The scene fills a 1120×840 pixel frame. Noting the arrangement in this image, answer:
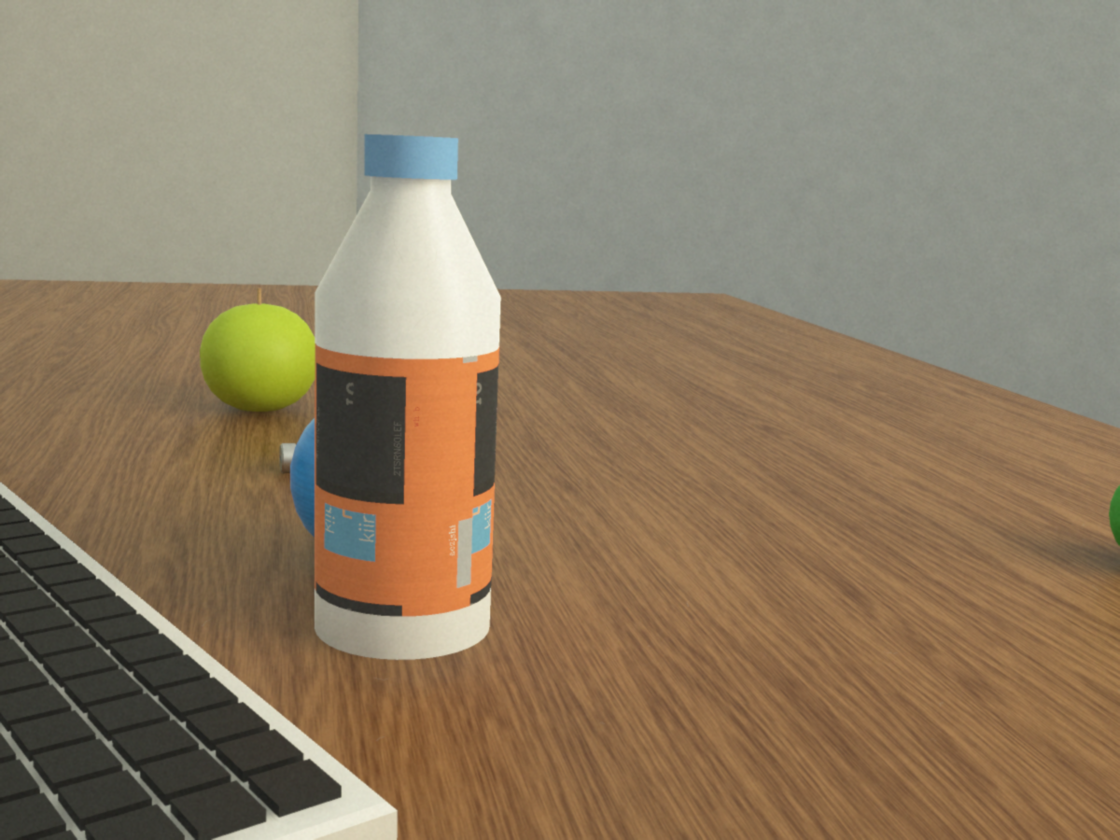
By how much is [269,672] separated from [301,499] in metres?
0.095

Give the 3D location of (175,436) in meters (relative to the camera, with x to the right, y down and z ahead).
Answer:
(-0.216, 0.009, 0.689)

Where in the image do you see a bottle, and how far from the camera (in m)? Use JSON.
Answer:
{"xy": [405, 416], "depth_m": 0.385}

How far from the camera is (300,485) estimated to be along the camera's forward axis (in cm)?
46.9

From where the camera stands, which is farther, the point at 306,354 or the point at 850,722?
the point at 306,354

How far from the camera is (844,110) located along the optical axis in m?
2.900

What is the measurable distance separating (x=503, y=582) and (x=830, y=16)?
8.844ft

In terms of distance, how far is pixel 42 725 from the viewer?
31.1cm

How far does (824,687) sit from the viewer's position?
0.396 meters

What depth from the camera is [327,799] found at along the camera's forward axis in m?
0.286

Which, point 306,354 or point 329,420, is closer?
point 329,420

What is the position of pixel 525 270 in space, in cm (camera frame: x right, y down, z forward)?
(-9.9, -43.4, 355.6)

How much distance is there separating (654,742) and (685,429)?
1.387 feet

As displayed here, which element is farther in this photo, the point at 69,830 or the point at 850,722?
the point at 850,722

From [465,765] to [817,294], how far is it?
9.129ft

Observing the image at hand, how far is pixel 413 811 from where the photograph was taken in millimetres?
311

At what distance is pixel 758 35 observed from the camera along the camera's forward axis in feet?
9.865

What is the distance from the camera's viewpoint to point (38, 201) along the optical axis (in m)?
3.094
